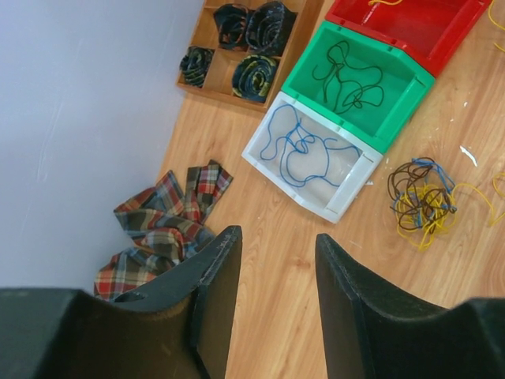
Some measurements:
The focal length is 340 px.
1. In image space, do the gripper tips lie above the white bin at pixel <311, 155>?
No
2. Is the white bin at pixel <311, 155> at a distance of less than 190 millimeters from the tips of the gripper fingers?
No
